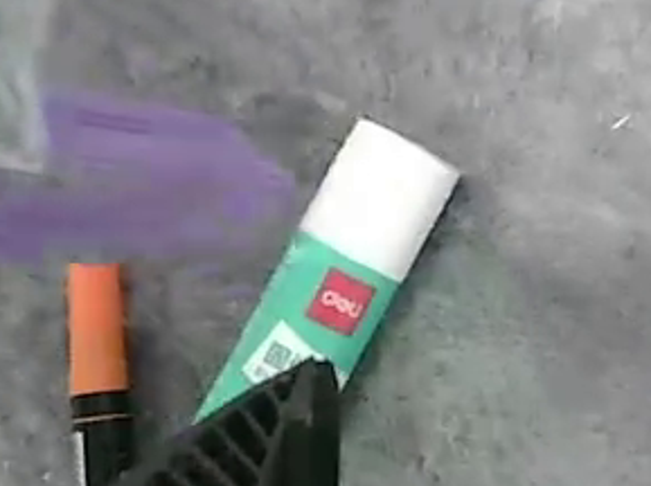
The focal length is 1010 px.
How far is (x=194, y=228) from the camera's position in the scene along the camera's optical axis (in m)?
0.202

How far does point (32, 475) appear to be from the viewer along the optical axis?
0.669 ft

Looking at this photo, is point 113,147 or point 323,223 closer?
point 323,223

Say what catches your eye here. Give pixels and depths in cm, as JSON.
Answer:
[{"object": "loose purple strap", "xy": [30, 203], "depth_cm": 21.7}]

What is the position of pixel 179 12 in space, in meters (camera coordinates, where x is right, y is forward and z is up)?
(-0.030, 0.214, 0.048)

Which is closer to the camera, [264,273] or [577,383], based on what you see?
[577,383]

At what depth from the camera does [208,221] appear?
0.201 meters

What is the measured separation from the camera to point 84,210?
21.2 centimetres

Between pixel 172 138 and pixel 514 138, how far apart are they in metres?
0.070

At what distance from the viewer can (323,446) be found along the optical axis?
12.1 centimetres

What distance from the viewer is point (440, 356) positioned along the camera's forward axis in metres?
0.179

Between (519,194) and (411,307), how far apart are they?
0.093 feet

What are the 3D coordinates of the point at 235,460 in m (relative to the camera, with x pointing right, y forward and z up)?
(-0.010, 0.112, -0.024)

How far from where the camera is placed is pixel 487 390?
17.5cm

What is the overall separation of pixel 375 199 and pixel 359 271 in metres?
0.013

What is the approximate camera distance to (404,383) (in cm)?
18.1

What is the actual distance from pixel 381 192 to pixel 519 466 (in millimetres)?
52
